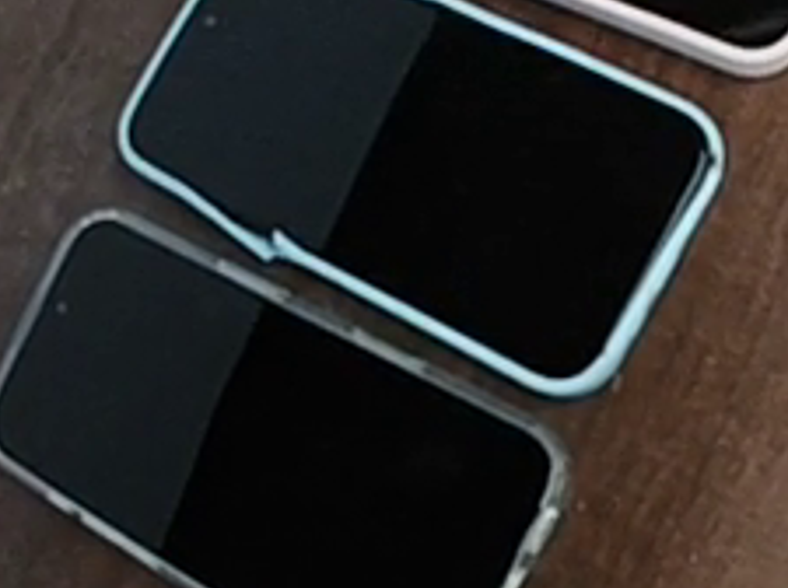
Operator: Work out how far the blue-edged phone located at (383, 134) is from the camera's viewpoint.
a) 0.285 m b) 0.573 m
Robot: a
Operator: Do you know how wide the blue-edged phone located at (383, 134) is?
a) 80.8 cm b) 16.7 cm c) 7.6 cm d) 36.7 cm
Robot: c
